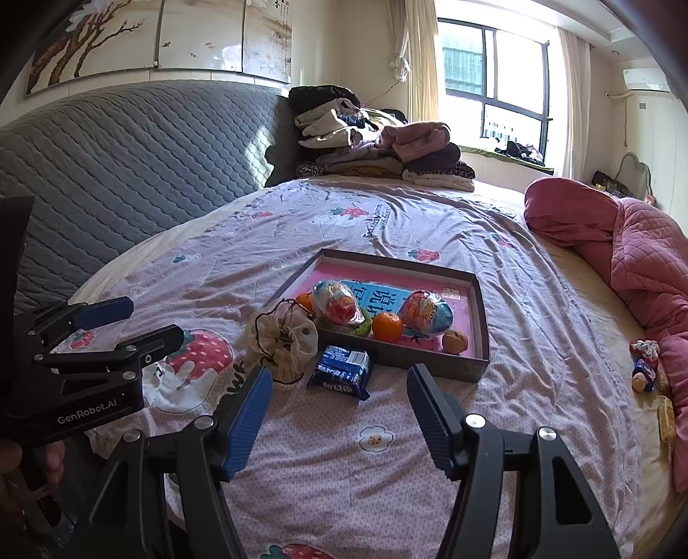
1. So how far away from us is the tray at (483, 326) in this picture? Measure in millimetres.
324 millimetres
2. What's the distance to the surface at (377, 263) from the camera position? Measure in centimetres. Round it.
49 centimetres
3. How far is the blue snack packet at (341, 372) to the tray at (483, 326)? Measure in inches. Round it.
8 inches
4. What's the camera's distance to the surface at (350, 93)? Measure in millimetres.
1212 millimetres
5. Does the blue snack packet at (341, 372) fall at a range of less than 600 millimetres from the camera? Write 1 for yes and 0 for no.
1
